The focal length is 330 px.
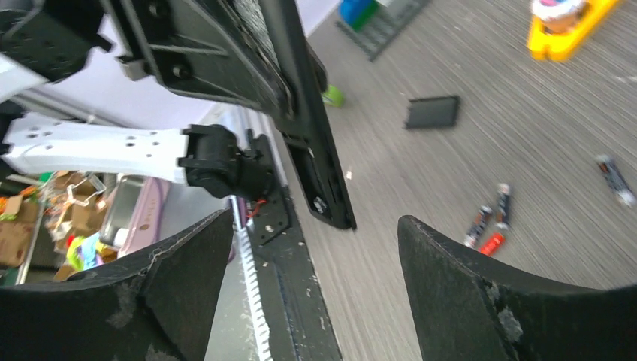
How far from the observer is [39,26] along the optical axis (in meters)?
0.214

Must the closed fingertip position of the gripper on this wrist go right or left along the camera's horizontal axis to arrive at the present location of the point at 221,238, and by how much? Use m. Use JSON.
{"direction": "left", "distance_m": 0.037}

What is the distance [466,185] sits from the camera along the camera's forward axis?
0.334 meters

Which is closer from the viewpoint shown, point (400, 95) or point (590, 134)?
point (590, 134)

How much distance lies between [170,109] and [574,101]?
729 mm

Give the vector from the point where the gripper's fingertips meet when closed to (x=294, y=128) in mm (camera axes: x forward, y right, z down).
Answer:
(2, -9, -42)

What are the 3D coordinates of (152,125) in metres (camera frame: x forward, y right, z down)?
(0.753, -0.391, -0.130)

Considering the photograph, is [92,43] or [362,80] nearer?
[92,43]

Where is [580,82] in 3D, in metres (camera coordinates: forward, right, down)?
(0.297, 0.241, -0.092)

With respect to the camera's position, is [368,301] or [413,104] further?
[413,104]

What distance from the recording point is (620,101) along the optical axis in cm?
27.4

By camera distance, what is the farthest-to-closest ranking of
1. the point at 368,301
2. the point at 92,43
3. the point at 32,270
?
the point at 32,270
the point at 368,301
the point at 92,43

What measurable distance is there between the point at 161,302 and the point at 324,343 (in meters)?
0.342

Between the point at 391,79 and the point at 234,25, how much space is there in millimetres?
345

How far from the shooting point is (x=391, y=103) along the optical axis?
1.416ft

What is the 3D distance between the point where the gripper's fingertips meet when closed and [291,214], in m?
0.338

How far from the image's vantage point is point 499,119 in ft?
1.095

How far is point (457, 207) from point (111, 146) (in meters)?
0.417

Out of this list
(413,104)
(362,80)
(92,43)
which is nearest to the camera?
(92,43)

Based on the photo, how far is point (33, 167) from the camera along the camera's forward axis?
39.0 cm

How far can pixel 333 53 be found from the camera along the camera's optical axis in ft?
1.783

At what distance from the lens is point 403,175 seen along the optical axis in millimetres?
386

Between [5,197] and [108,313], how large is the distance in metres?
4.324

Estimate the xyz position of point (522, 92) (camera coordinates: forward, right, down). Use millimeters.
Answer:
(328, 206, -90)

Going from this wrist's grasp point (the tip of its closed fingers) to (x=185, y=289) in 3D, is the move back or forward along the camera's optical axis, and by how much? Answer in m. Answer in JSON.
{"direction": "back", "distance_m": 0.052}

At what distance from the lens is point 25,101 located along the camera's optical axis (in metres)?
0.593
